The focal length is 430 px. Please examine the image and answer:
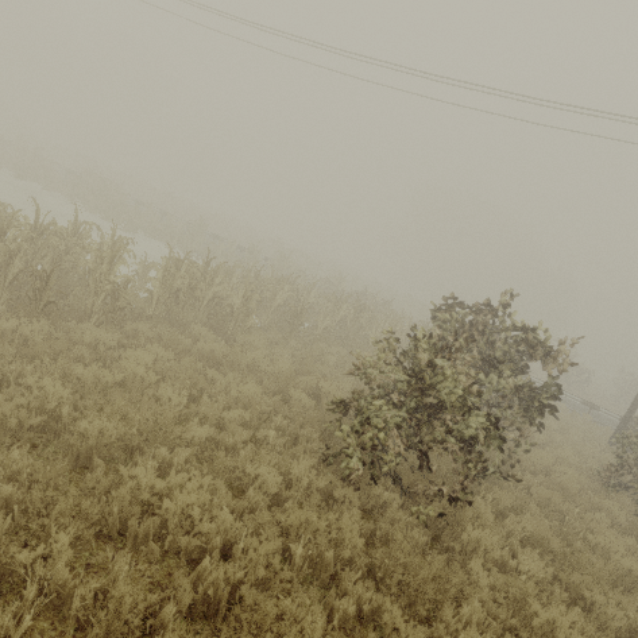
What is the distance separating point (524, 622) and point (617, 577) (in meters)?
3.39

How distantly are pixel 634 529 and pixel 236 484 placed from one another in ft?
28.0

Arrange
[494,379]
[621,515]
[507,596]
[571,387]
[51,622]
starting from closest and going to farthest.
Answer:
[51,622] < [507,596] < [494,379] < [621,515] < [571,387]

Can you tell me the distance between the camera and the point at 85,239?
1092cm

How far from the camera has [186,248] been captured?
2302 centimetres

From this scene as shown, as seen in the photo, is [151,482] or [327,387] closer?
[151,482]

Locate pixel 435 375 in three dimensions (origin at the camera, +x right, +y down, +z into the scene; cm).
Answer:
(187, 91, 677)

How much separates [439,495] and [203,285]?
6.91m

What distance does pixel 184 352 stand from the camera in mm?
9309

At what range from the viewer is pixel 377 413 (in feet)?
20.3

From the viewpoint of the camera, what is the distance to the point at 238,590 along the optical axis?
3.91 m

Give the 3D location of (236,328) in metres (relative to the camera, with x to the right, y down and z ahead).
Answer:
(-2.11, 0.26, 11.42)

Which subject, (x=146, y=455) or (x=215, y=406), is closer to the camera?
(x=146, y=455)

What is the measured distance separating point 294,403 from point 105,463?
357 cm

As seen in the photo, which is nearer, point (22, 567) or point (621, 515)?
point (22, 567)

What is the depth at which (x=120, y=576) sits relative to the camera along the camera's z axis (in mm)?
3621

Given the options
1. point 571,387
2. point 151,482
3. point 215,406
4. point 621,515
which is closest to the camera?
point 151,482

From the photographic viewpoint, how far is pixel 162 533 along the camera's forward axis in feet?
15.2
